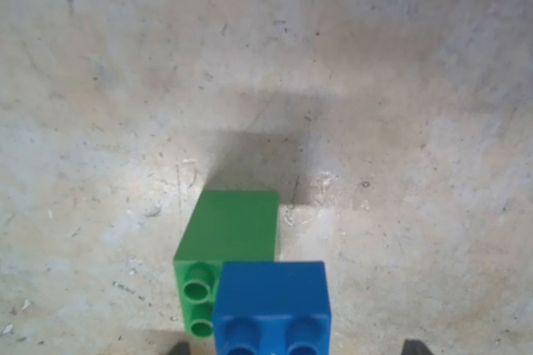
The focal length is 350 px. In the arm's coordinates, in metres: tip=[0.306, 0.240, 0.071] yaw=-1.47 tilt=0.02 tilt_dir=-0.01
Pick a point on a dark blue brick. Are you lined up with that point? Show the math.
Dark blue brick: pixel (272, 330)
Spot straight below the gripper: (304, 348)
Gap right in the picture ≈ -0.009 m
Gap up in the picture ≈ 0.003 m
Picture right, in the arm's axes = (cos(yaw), sin(yaw)) = (cos(-1.47), sin(-1.47)) = (0.101, -0.995)
Picture up, in the arm's axes = (-sin(yaw), cos(yaw)) = (0.995, 0.101)
Move = gap right × picture right + gap up × picture up = -0.009 × (0.101, -0.995) + 0.003 × (0.995, 0.101) = (0.002, 0.009) m
Target = tip + move = (0.306, 0.240) + (0.002, 0.009) = (0.308, 0.249) m
Distance to move = √(0.002² + 0.009²) = 0.009 m
Lined up (within 0.02 m)? 0.009 < 0.02, so yes
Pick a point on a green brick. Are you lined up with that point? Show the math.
Green brick: pixel (228, 235)
Spot straight below the gripper: (304, 348)
Gap right in the picture ≈ -0.026 m
Gap up in the picture ≈ 0.010 m
Picture right, in the arm's axes = (cos(yaw), sin(yaw)) = (cos(-1.47), sin(-1.47)) = (0.101, -0.995)
Picture up, in the arm's axes = (-sin(yaw), cos(yaw)) = (0.995, 0.101)
Move = gap right × picture right + gap up × picture up = -0.026 × (0.101, -0.995) + 0.010 × (0.995, 0.101) = (0.007, 0.027) m
Target = tip + move = (0.306, 0.240) + (0.007, 0.027) = (0.313, 0.267) m
Distance to move = √(0.007² + 0.027²) = 0.028 m
Lined up (within 0.02 m)? 0.028 ≥ 0.02, so no
